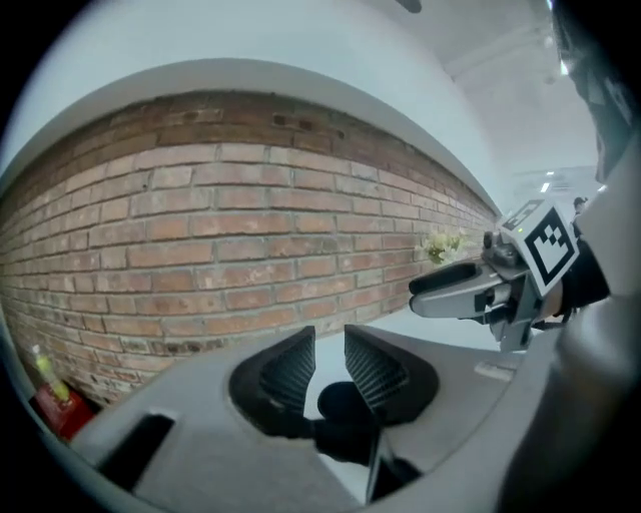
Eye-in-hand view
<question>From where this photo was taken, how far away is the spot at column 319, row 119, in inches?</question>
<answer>14.7</answer>
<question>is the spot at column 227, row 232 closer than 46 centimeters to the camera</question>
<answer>yes</answer>
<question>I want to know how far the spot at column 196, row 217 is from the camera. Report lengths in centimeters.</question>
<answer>27.7</answer>
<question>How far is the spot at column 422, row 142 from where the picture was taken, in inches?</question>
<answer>18.4</answer>
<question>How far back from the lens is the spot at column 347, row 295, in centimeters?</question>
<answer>45.2</answer>
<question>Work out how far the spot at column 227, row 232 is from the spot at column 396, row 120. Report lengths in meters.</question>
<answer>0.600</answer>
